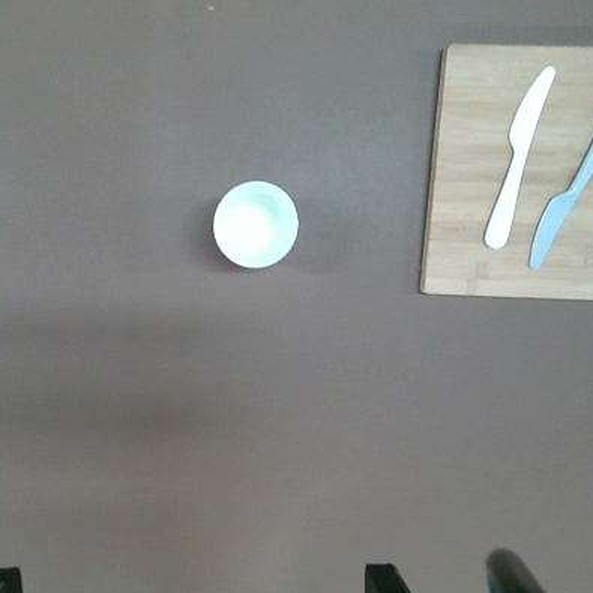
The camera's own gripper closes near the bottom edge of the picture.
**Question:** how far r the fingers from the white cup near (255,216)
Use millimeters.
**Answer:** approx 426mm

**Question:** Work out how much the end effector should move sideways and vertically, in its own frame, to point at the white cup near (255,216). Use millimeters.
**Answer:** 37mm to the right, 150mm up

